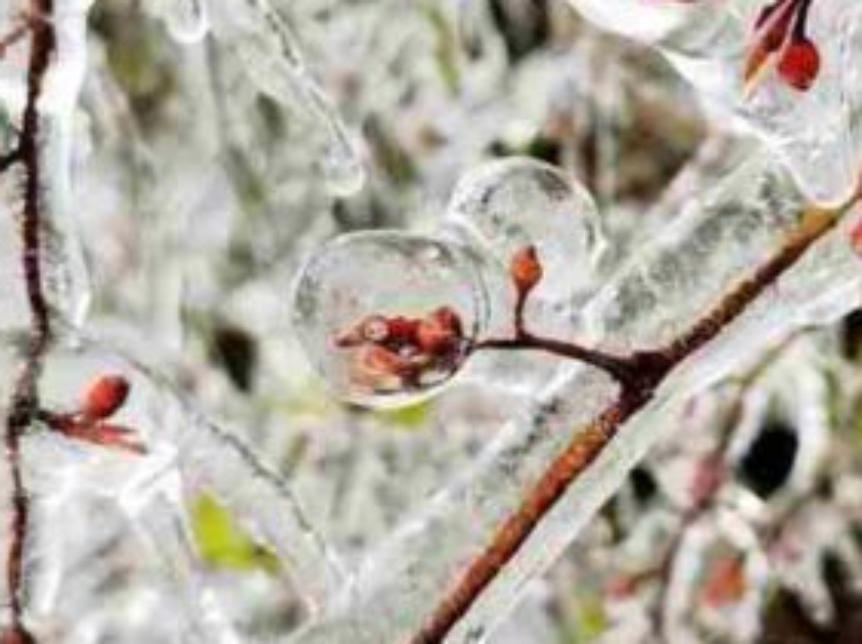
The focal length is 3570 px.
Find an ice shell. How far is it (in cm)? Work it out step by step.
Location: (388, 299)
Endpoints: (305, 345), (480, 271)
Size in the image = sqrt((480 - 305)**2 + (345 - 271)**2) = 190 px
True size ~ 1.4 cm
Distance from the camera = focal length * true size / size in the image = 3570 * 1.4 / 190 = 26.3 cm
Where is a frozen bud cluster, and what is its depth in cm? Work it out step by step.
Location: (449, 283)
Endpoints: (311, 357), (596, 210)
Size in the image = sqrt((596 - 311)**2 + (357 - 210)**2) = 321 px
True size ~ 2.4 cm
Distance from the camera = focal length * true size / size in the image = 3570 * 2.4 / 321 = 26.7 cm
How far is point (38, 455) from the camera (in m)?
0.277
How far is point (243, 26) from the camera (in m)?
0.278
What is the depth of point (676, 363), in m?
0.275
